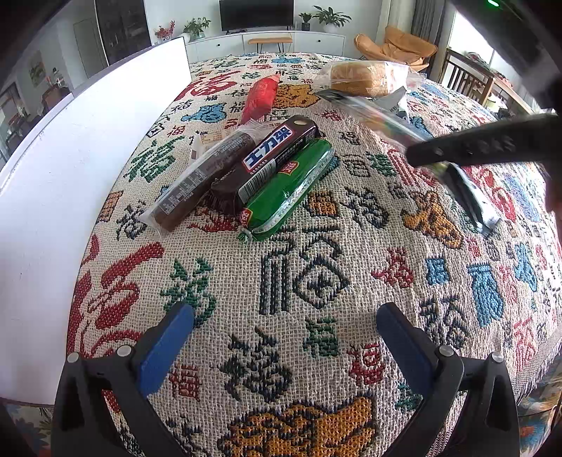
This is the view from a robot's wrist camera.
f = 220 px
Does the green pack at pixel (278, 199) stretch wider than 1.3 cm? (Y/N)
Y
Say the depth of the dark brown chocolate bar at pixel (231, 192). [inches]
5.2
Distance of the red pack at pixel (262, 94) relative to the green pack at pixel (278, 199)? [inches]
5.8
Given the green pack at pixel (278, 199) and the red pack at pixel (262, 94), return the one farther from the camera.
red pack
